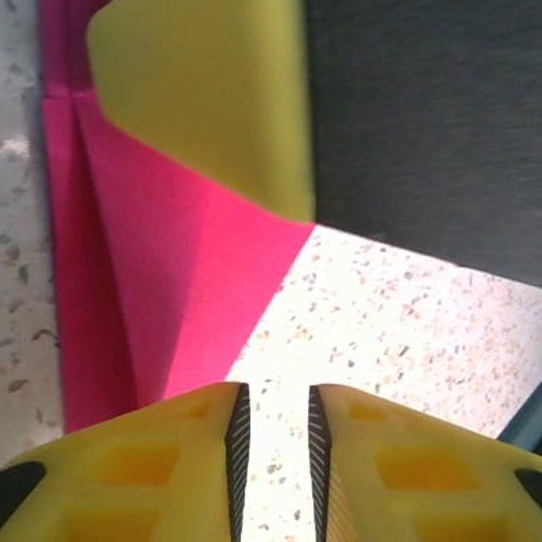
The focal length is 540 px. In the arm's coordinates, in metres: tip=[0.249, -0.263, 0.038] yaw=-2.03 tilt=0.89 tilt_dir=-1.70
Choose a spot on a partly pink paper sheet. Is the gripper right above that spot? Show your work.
Partly pink paper sheet: at (172, 266)
Going straight down, the gripper lands at: (176, 355)
Error right in the picture: about 0.000 m
Error up in the picture: about 0.020 m
Picture right, in the arm's axes = (cos(yaw), sin(yaw)) = (cos(-2.03), sin(-2.03)) = (-0.443, -0.896)
Picture up, in the arm's axes = (-sin(yaw), cos(yaw)) = (0.896, -0.443)
Move = error right * picture right + error up * picture up = 0.000 * (-0.443, -0.896) + 0.020 * (0.896, -0.443) = (0.018, -0.009) m
Target = tip + move = (0.249, -0.263) + (0.018, -0.009) = (0.267, -0.272) m
Length of the move = sqrt(0.018^2 + (-0.009)^2) = 0.02012 m
Lined up (within 0.02 m)? 0.02012 >= 0.02, so no
